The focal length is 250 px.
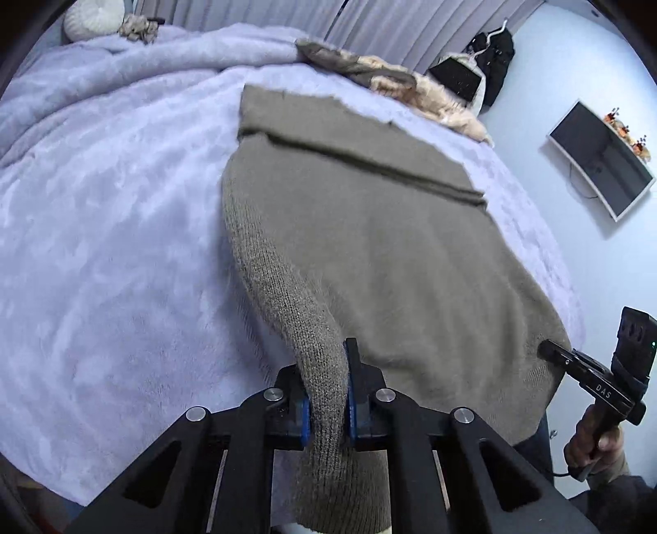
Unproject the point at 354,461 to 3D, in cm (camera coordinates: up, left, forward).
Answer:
(-6.8, -0.9, 7.7)

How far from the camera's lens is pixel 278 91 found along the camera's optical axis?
0.346 m

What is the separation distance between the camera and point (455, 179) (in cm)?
38.2

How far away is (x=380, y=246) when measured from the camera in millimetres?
215

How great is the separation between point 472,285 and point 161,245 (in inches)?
11.01

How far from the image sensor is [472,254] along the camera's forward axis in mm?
267

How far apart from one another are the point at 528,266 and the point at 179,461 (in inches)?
21.42

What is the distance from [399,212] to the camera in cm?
26.2

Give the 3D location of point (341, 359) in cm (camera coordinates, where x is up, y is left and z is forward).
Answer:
(-3.1, -0.5, 9.5)

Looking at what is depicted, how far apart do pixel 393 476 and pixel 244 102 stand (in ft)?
1.344

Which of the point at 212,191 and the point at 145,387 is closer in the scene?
the point at 145,387

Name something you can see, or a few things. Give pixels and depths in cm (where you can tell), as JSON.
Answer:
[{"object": "dark flat screen", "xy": [599, 160]}, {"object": "fluffy lavender plush blanket", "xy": [102, 246]}, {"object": "olive-brown knitted sweater", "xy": [369, 246], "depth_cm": 21.2}]

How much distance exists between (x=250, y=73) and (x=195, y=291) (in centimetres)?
49.5

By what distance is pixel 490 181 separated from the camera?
539 mm

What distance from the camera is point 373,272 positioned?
194mm

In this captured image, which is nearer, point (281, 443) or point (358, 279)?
point (281, 443)

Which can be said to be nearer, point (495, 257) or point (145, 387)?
point (145, 387)

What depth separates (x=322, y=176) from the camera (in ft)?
0.825
